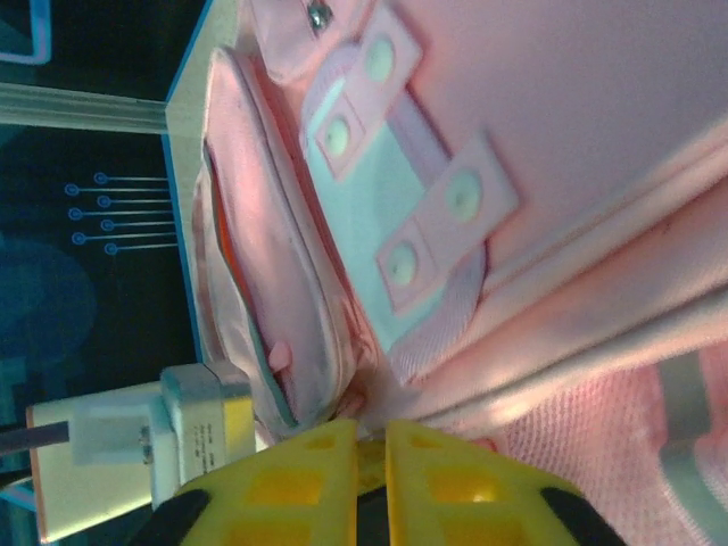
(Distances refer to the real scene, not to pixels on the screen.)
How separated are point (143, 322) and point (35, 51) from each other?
38.1 centimetres

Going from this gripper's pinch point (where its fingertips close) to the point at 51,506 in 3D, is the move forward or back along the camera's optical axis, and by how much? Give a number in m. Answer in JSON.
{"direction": "forward", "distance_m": 0.322}

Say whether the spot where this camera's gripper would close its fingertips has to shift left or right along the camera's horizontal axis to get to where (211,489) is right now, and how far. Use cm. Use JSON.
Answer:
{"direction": "left", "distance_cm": 2.4}

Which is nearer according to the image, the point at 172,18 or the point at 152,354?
the point at 172,18

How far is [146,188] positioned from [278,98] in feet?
1.915

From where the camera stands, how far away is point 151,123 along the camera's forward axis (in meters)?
0.713

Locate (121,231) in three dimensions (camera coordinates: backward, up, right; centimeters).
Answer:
(-67.5, 7.0, -37.3)

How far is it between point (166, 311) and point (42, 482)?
1.011 ft

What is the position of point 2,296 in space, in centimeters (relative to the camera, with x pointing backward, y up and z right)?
(-58.6, -2.5, -48.3)

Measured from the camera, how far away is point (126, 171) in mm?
696

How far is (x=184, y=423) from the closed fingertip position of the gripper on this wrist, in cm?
7.4

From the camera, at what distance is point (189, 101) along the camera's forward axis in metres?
0.579

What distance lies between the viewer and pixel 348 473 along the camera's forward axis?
0.242 feet

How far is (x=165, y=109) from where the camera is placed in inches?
28.02

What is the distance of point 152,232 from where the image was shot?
27.47 inches

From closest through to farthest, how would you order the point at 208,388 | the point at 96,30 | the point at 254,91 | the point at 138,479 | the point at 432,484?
the point at 432,484 → the point at 208,388 → the point at 254,91 → the point at 138,479 → the point at 96,30

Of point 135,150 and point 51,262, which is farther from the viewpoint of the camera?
point 135,150

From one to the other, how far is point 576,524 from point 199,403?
11.7 cm

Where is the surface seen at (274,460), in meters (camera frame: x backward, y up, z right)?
(-0.073, -0.030, -0.015)

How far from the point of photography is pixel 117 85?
2.165 feet

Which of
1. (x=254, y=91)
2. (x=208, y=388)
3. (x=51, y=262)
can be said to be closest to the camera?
(x=208, y=388)

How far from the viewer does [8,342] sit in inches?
22.89

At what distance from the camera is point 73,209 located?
646 millimetres

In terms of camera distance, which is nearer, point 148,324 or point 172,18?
point 172,18

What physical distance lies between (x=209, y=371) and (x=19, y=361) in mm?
592

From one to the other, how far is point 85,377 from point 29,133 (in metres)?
0.357

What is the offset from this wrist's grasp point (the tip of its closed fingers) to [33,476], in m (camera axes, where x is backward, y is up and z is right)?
(-0.319, -0.151, -0.312)
